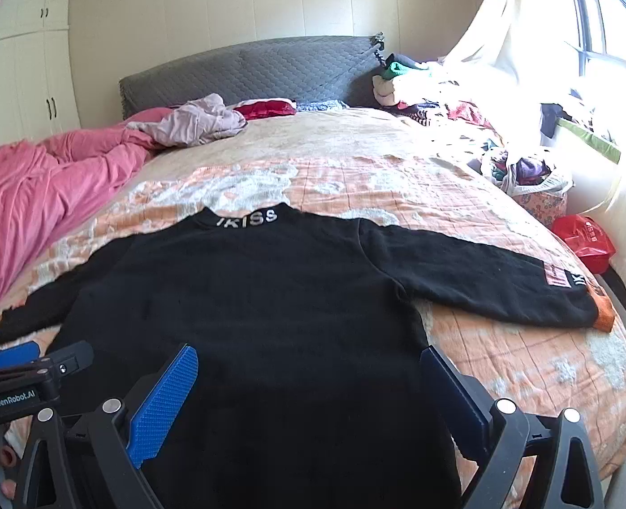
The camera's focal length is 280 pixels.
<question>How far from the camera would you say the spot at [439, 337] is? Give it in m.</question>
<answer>0.226 meters</answer>
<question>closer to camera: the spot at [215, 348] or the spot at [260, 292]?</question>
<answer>the spot at [215, 348]</answer>
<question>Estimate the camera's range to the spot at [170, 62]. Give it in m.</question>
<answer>1.660 meters</answer>
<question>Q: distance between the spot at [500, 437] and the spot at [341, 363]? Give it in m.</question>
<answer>0.169 meters</answer>
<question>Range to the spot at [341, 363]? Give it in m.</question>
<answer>0.208 meters</answer>
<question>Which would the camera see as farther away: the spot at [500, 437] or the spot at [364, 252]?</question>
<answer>the spot at [364, 252]</answer>
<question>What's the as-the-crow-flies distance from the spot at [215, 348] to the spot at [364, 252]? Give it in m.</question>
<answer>0.203 meters</answer>
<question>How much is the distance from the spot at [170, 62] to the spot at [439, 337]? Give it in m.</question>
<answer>2.586 meters</answer>
